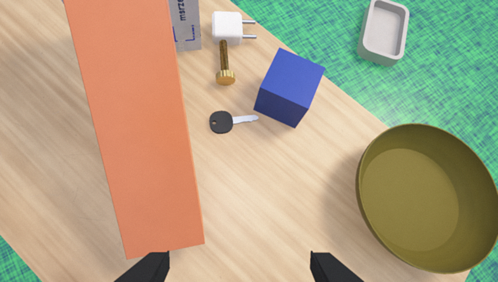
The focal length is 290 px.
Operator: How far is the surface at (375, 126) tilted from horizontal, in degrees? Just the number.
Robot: 0
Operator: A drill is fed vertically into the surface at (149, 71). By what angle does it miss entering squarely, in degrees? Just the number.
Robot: 33
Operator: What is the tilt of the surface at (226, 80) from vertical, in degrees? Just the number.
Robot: 0
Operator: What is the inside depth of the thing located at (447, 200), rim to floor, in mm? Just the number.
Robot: 27
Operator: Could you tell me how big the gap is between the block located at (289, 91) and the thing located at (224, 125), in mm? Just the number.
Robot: 6
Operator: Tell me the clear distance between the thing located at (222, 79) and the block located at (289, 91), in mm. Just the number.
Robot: 27
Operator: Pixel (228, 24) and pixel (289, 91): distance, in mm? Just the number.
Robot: 106
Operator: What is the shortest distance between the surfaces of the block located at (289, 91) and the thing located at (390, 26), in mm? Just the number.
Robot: 78
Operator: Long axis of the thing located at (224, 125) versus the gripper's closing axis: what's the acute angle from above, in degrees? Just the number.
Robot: 10
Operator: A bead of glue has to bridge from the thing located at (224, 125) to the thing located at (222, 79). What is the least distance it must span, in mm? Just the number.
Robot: 29
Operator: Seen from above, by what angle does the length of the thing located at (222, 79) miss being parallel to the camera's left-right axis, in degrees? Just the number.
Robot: 85
